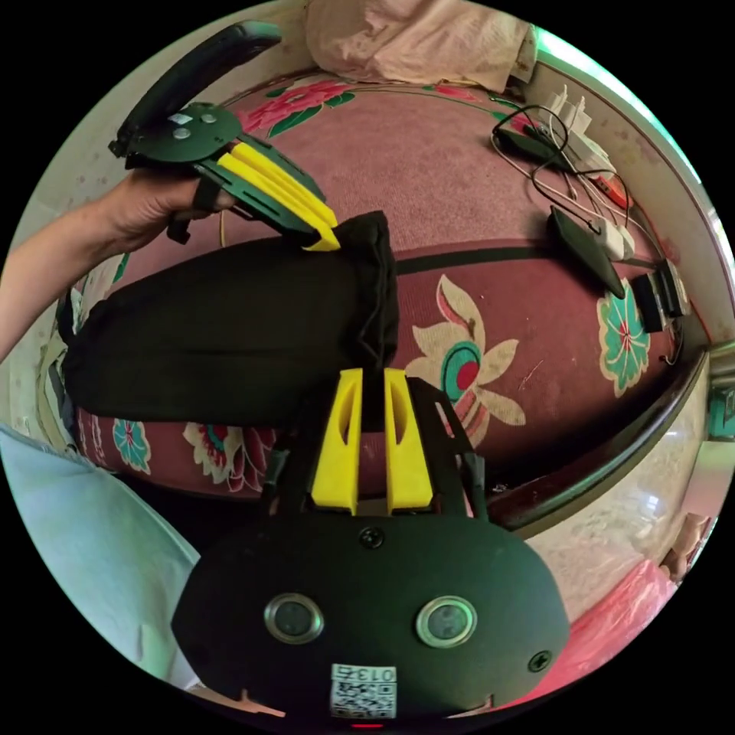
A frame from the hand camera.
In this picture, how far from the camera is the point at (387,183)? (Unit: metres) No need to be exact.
About 0.21 metres

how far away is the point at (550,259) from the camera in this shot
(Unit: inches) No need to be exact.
About 7 inches

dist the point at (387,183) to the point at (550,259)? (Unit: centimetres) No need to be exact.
About 22 centimetres

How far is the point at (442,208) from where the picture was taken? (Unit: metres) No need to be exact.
About 0.20 metres

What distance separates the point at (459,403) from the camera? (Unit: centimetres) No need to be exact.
About 19 centimetres

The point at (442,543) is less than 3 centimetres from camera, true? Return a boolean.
False

